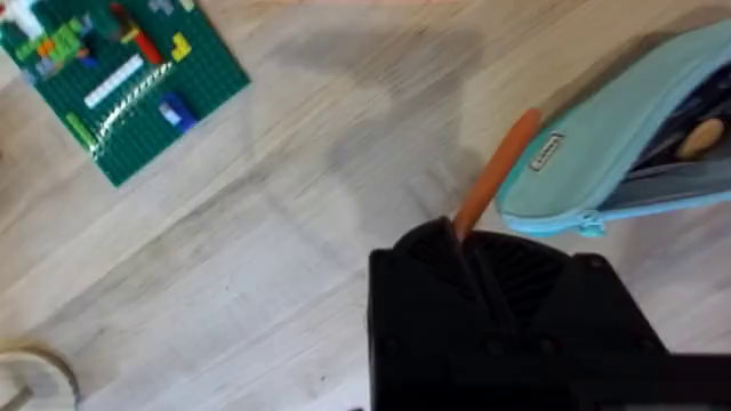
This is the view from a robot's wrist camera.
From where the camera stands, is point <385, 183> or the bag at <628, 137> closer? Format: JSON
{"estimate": "bag at <628, 137>"}
